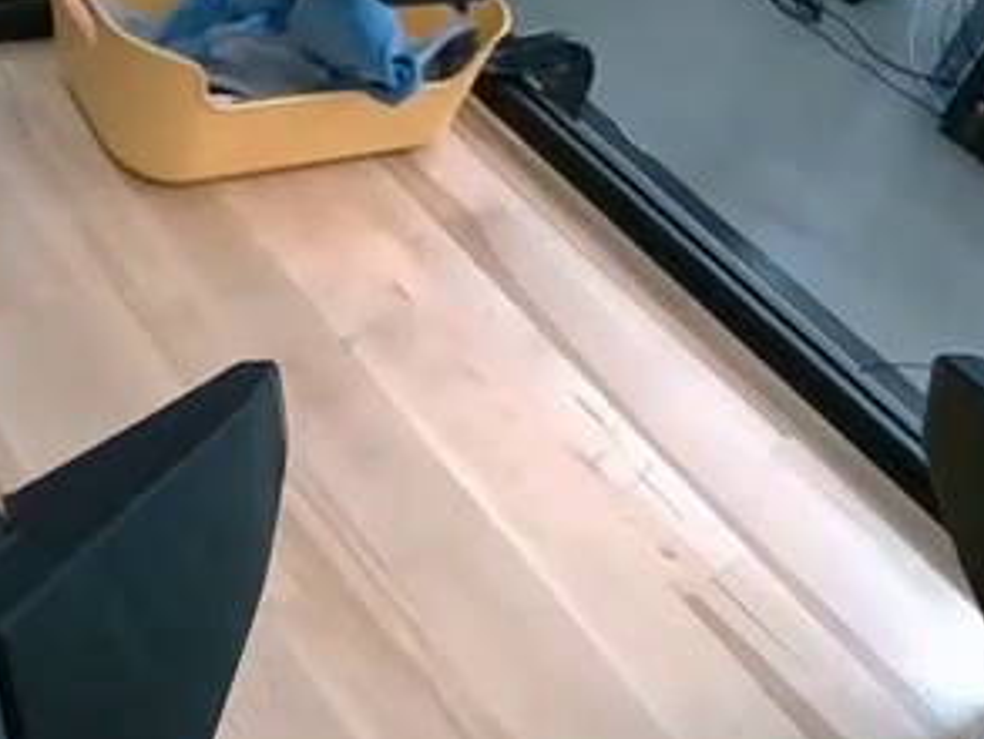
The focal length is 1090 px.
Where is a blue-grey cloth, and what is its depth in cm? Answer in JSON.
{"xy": [280, 38], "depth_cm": 52.8}
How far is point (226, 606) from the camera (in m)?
0.09
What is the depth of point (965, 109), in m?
3.06
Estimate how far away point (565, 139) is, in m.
0.62
